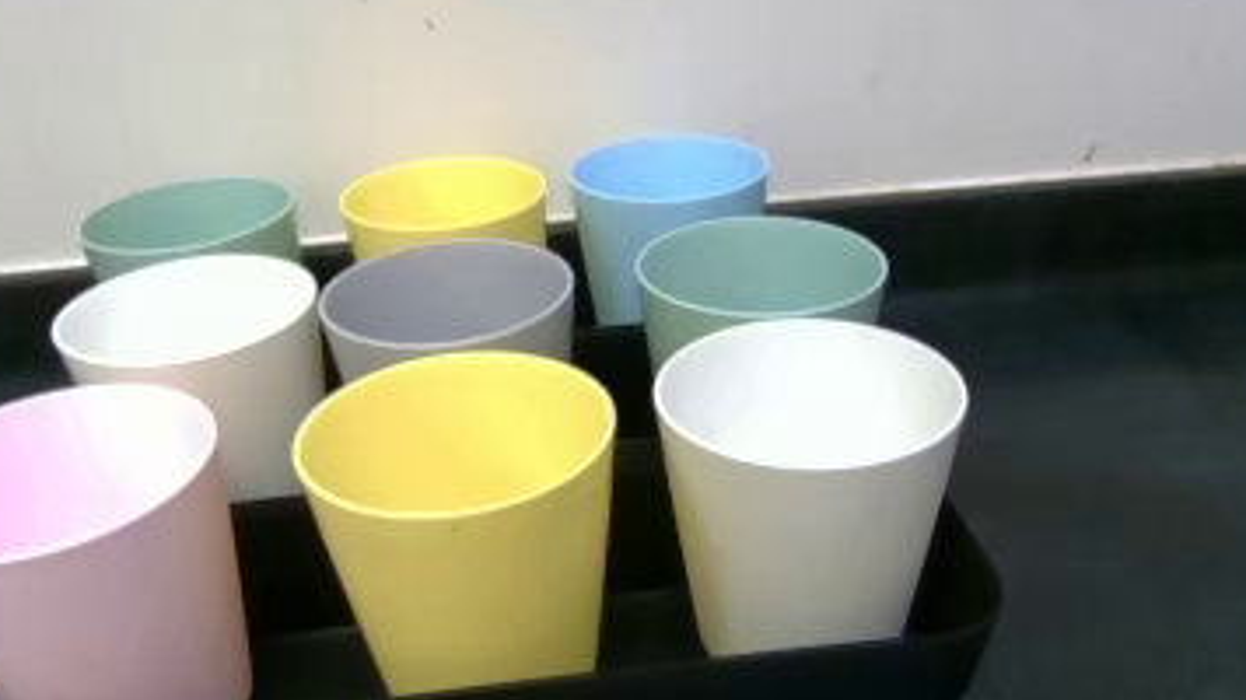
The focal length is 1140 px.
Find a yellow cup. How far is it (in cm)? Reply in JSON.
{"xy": [453, 449], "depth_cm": 30.2}
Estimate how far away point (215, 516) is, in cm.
27.5
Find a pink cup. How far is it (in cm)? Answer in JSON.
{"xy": [40, 614], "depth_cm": 23.7}
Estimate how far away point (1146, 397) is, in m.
0.442
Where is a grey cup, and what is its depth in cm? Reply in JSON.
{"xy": [453, 295], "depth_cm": 36.8}
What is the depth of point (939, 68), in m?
0.478
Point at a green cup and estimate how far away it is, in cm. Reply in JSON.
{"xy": [740, 271], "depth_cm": 37.3}
